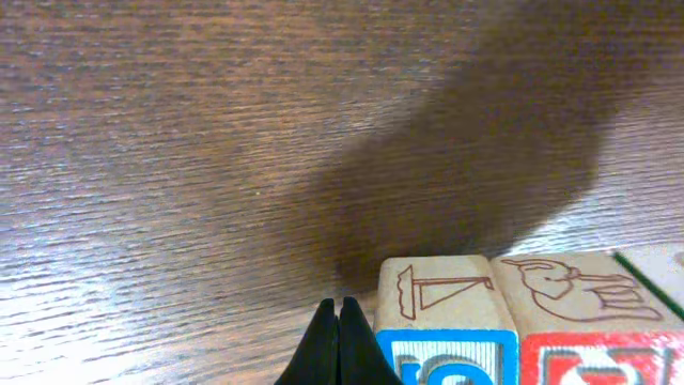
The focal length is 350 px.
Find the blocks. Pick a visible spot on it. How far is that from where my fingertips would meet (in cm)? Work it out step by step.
Where the fingertips would meet: at (339, 316), depth ≈ 9.5 cm
Blocks: at (444, 305), depth ≈ 8.0 cm
Ahead = object depth - fingertip depth = 8.0 - 9.5 = -1.5 cm
Right of the fingertips ≈ 2.4 cm
Down from the fingertips ≈ -0.8 cm
Total distance = √(ahead² + right² + down²) = √((-1.5)² + 2.4² + (-0.8)²) = 2.9 cm
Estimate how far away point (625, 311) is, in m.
0.075
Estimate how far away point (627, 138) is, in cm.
11.1
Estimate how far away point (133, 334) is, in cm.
9.3
